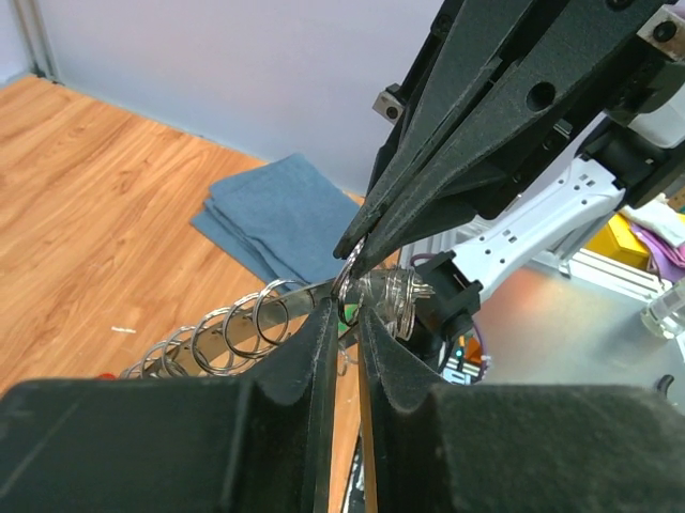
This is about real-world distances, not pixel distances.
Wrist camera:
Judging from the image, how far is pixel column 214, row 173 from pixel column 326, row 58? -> ~10.1 in
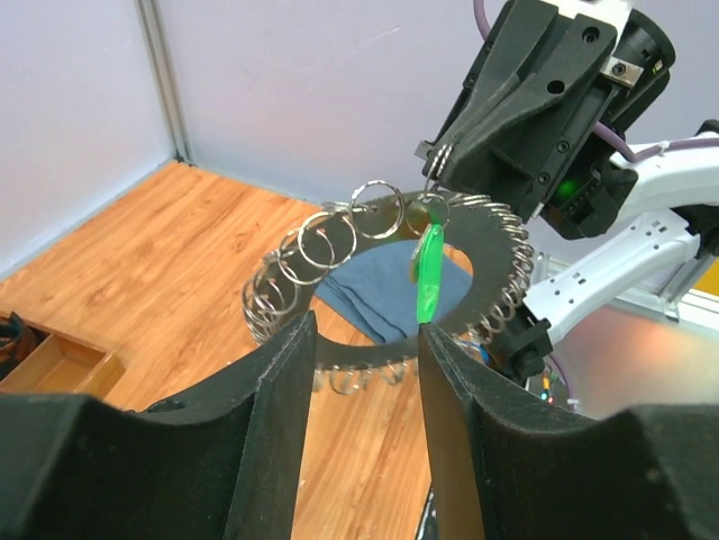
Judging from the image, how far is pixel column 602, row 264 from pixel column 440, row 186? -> ~16.0 in
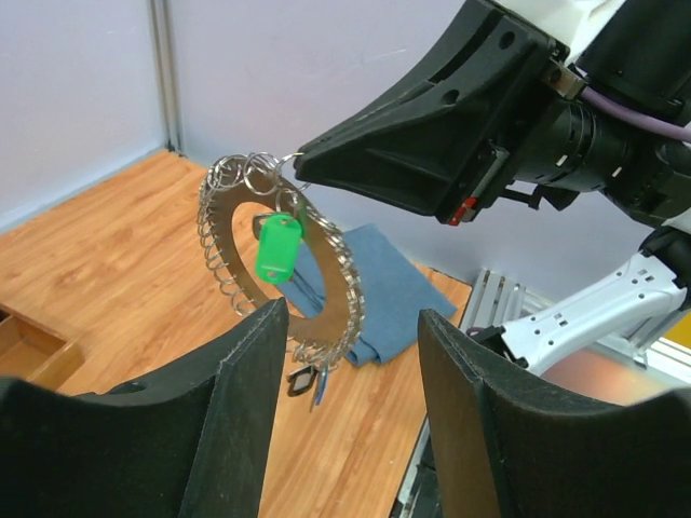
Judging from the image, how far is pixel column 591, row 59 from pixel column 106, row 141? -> ~33.1 in
